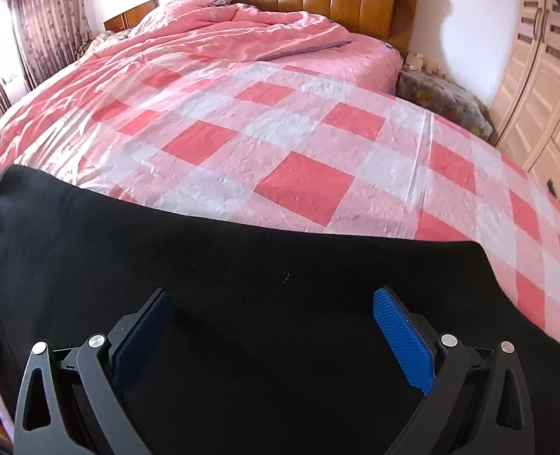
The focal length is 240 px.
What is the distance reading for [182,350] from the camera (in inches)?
3.81

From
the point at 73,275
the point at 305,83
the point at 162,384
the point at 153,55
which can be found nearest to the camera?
the point at 162,384

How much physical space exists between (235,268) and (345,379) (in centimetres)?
7.4

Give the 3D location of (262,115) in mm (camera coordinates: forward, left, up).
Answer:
(221, 17, 112)

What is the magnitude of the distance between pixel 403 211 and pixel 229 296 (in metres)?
0.128

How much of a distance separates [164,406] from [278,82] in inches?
13.06

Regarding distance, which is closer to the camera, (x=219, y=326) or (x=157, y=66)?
(x=219, y=326)

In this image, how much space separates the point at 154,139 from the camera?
21.0 cm

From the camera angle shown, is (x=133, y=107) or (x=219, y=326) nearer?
(x=219, y=326)

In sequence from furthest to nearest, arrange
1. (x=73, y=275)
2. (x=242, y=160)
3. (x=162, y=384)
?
(x=242, y=160) > (x=73, y=275) > (x=162, y=384)

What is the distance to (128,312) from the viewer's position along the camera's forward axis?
4.15 inches

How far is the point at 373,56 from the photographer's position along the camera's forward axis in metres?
0.708

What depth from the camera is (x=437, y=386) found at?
0.140 ft

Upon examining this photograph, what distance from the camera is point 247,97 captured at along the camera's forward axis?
0.246 m

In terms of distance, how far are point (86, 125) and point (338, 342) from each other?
1.325 ft

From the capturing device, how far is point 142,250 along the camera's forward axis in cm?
12.0

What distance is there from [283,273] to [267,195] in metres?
0.070

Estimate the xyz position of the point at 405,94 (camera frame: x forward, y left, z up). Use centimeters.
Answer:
(91.9, -61.5, 63.8)

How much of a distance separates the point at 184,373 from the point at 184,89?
338mm

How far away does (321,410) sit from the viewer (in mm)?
81

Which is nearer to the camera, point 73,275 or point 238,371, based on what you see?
point 238,371

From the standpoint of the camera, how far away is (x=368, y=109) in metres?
0.231

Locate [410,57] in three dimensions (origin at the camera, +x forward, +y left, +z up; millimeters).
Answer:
(944, -740, 945)
